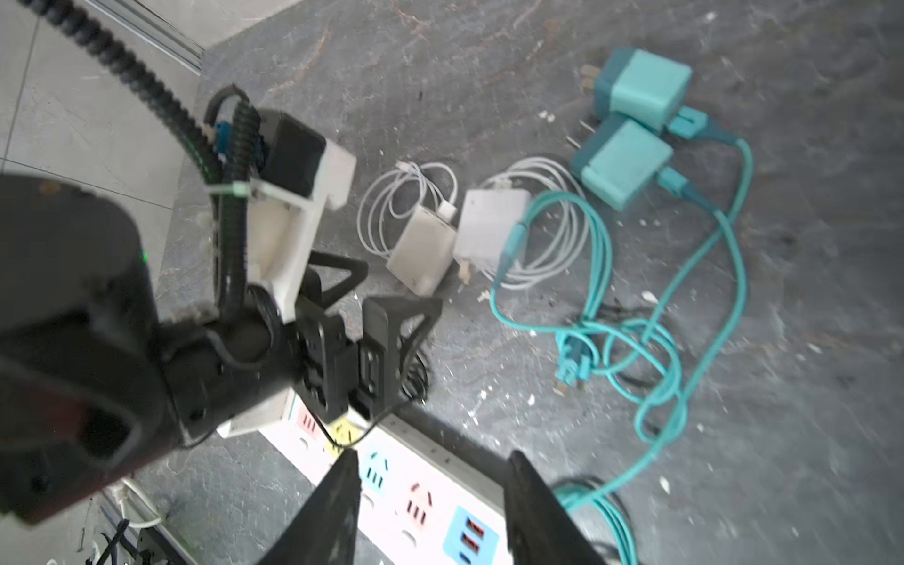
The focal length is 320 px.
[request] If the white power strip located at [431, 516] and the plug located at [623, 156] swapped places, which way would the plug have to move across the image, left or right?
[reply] left
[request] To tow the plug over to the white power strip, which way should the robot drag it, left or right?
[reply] left
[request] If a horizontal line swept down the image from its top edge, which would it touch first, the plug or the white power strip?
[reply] the plug
